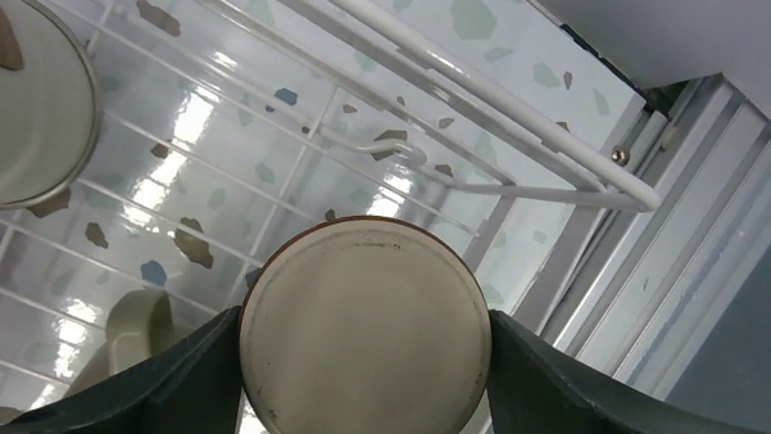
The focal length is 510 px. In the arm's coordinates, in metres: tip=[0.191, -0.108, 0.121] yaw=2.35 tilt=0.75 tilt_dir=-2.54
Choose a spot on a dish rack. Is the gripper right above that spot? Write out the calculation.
Dish rack: pixel (276, 102)
Spot straight below the gripper: (365, 324)
Gap right in the picture ≈ -0.027 m
Gap up in the picture ≈ 0.081 m
Picture right, in the arm's axes = (cos(yaw), sin(yaw)) = (cos(2.35), sin(2.35)) = (-0.703, 0.711)
Picture up, in the arm's axes = (-sin(yaw), cos(yaw)) = (-0.711, -0.703)
Move = gap right × picture right + gap up × picture up = -0.027 × (-0.703, 0.711) + 0.081 × (-0.711, -0.703) = (-0.039, -0.076) m
New position = tip + move = (0.191, -0.108) + (-0.039, -0.076) = (0.152, -0.184) m
Distance to move = √((-0.039)² + (-0.076)²) = 0.085 m
Lined up (within 0.02 m)? 0.085 ≥ 0.02, so no
